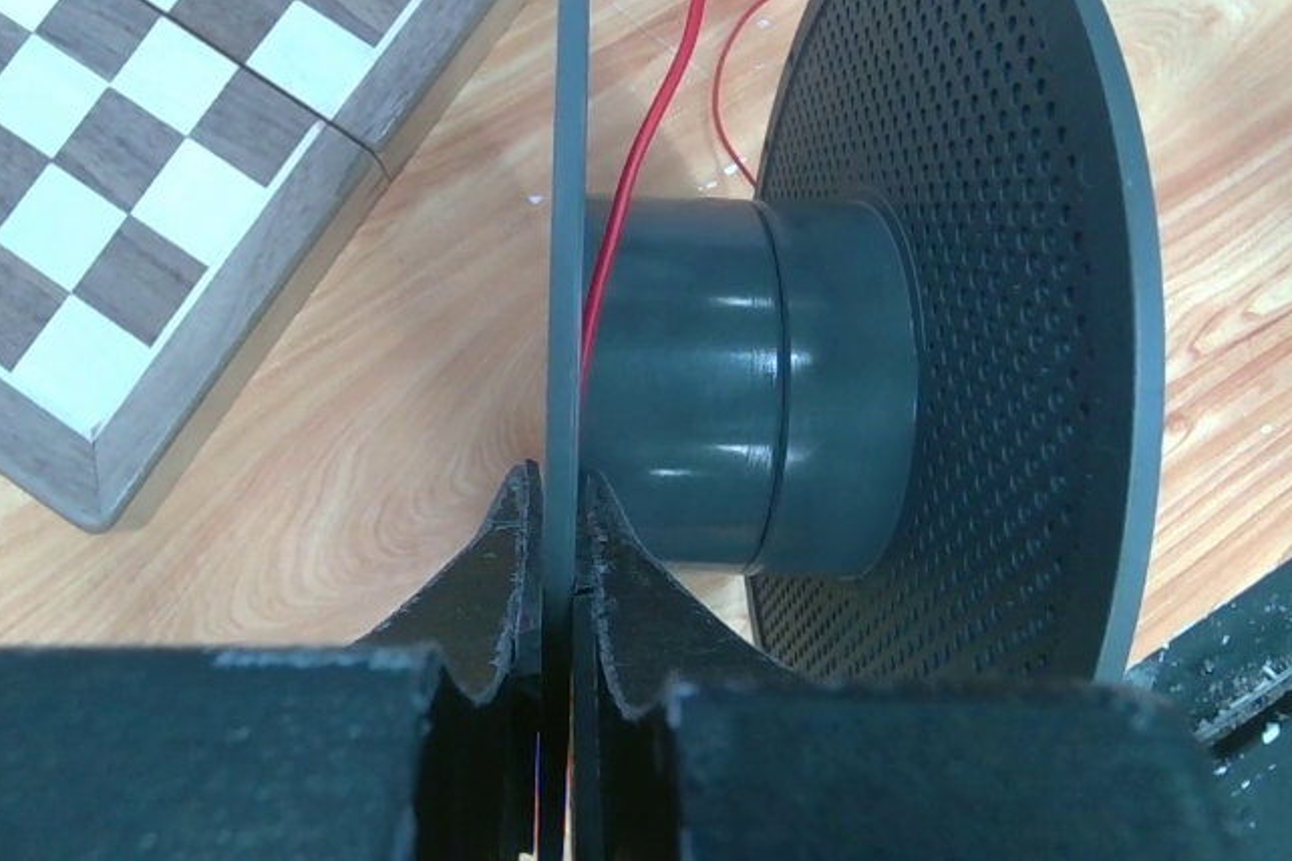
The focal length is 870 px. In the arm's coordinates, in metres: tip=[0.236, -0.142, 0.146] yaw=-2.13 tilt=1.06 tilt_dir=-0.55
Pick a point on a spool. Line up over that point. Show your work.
Spool: at (745, 379)
Spot straight below the gripper: (558, 488)
Offset right in the picture ≈ 0.034 m
Offset up in the picture ≈ 0.020 m
Picture right, in the arm's axes = (cos(yaw), sin(yaw)) = (cos(-2.13), sin(-2.13)) = (-0.531, -0.848)
Picture up, in the arm's axes = (-sin(yaw), cos(yaw)) = (0.848, -0.531)
Move = offset right × picture right + offset up × picture up = 0.034 × (-0.531, -0.848) + 0.020 × (0.848, -0.531) = (-0.001, -0.039) m
Goal = tip + move = (0.236, -0.142) + (-0.001, -0.039) = (0.235, -0.181) m
Length of the move = √((-0.001)² + (-0.039)²) = 0.039 m
Already lined up (within 0.02 m)? 0.039 ≥ 0.02, so no
